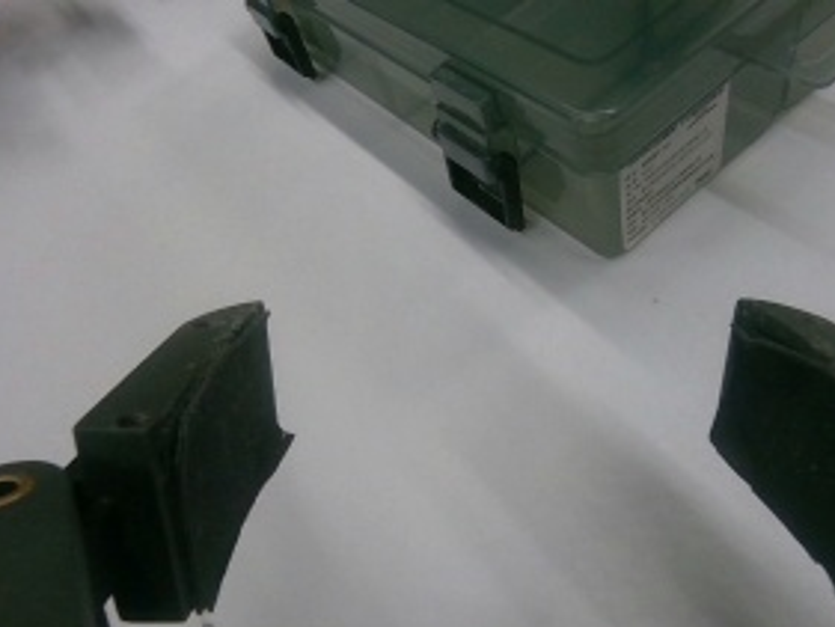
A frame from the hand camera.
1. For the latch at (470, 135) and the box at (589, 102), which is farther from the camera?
The latch, I'd say.
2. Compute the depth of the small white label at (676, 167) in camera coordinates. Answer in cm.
Close to 15.1 centimeters.
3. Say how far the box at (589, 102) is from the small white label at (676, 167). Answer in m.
My estimate is 0.034 meters.
